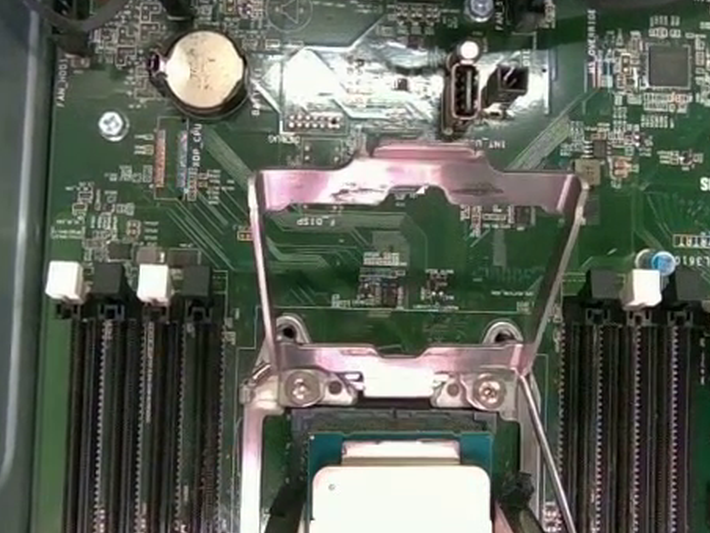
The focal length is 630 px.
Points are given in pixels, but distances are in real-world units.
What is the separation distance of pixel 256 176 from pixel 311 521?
0.082 metres

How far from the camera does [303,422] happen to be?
6.11 inches

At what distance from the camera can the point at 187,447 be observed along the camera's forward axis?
158 millimetres

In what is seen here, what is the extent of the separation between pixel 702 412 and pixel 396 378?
0.077 metres

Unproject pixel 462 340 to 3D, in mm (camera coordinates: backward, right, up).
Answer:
(-162, 28, -19)

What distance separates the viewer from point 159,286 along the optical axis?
143mm

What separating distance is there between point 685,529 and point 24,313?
175 millimetres

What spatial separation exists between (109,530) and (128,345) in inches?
1.85

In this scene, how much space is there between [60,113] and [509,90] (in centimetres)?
11.6

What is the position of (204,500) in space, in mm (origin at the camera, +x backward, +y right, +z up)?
(-158, -38, -59)

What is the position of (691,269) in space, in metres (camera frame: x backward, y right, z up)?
(-0.155, 0.085, -0.001)

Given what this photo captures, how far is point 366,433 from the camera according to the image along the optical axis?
153 mm

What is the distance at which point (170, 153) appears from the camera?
0.162m

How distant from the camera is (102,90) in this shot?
0.162m

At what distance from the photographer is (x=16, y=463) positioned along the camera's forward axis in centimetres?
15.3

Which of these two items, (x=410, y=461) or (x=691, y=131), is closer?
(x=410, y=461)

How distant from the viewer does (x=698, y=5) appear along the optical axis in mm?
166

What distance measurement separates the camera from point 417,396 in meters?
0.156

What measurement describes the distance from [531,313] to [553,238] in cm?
2.1
